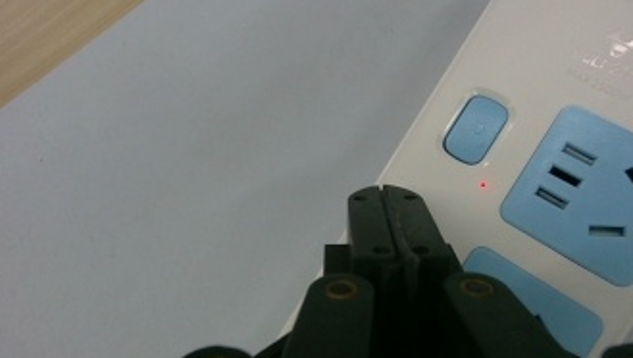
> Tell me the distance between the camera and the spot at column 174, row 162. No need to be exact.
~17 centimetres
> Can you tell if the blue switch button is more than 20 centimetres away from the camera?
no
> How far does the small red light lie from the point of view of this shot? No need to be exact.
~10 centimetres
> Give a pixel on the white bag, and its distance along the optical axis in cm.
I can't answer that: there isn't a white bag in the photo.
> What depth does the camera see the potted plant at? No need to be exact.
I don't see a potted plant.
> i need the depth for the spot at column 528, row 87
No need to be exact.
~11 centimetres
